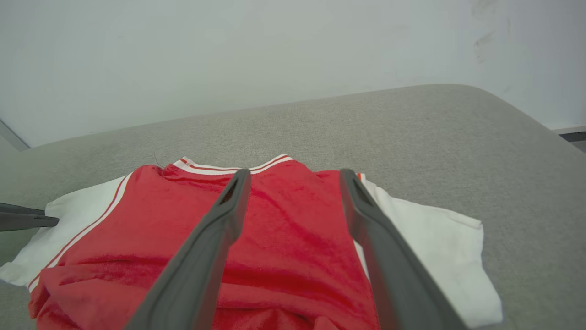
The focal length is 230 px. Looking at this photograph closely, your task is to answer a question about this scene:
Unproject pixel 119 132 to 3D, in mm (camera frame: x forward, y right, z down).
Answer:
(465, -366, -64)

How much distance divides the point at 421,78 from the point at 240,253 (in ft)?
1.987

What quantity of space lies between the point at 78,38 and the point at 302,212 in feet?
2.285

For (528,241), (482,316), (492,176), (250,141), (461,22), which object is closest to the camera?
(482,316)

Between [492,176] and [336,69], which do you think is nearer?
[492,176]

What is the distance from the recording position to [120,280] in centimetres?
18.9

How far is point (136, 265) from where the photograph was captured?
0.199 m

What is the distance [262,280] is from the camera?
0.169 meters

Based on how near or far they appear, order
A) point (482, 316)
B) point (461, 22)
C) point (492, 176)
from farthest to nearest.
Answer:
point (461, 22) > point (492, 176) > point (482, 316)

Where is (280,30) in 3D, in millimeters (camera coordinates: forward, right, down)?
(499, -24, -299)

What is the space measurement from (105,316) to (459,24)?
2.454ft

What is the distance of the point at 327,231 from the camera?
19.0cm

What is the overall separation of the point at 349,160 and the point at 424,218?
101 mm

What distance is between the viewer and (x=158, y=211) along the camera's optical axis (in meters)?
0.241

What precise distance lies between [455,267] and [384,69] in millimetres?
506

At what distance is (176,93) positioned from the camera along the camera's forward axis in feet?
1.943

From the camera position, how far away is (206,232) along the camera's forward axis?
2.88 inches

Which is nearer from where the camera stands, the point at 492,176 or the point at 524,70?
the point at 492,176

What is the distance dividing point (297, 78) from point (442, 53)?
353 millimetres

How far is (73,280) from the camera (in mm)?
172

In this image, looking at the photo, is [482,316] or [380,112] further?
[380,112]

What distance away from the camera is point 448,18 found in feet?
1.577

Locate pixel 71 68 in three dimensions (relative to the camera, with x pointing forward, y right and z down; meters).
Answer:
(0.553, -0.573, -0.247)
